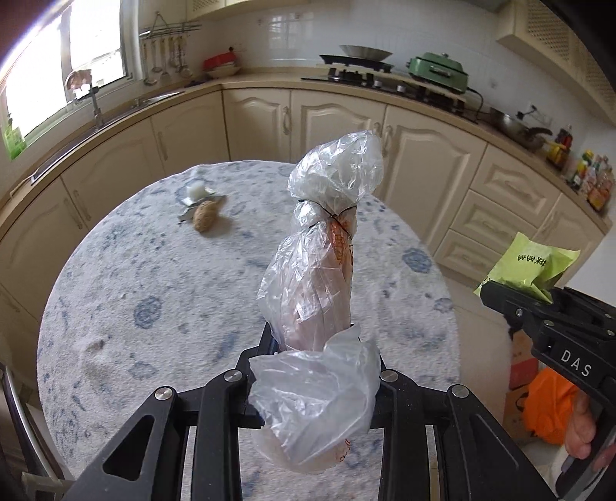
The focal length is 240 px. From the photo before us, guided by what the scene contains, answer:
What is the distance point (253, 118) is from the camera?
3.313 feet

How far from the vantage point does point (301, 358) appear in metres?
0.079

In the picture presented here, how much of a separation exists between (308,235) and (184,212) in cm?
32.4

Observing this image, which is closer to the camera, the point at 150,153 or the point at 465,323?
the point at 150,153

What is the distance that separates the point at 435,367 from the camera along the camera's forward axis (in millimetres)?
205

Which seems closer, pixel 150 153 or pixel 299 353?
pixel 299 353

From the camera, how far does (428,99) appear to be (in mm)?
789

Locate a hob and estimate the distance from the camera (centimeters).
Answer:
[366, 77], 82.9 centimeters

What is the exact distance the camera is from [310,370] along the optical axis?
0.076 metres

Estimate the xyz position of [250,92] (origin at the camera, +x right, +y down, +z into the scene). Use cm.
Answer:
(-28.0, -84.5, 89.8)

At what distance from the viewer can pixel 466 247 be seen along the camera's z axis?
978 mm

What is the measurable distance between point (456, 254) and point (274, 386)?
123.0 cm

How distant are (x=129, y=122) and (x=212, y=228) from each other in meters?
0.775

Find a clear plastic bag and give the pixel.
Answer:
(319, 265)

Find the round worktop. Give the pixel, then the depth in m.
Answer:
[153, 308], 0.244 m

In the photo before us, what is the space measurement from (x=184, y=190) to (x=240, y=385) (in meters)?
0.433

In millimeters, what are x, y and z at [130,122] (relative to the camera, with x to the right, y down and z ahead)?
(-676, -558, 590)

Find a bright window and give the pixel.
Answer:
(77, 58)

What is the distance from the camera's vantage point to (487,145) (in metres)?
0.613

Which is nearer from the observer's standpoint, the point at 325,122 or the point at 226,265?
the point at 226,265

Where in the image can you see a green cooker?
(439,71)

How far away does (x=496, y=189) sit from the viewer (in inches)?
27.83
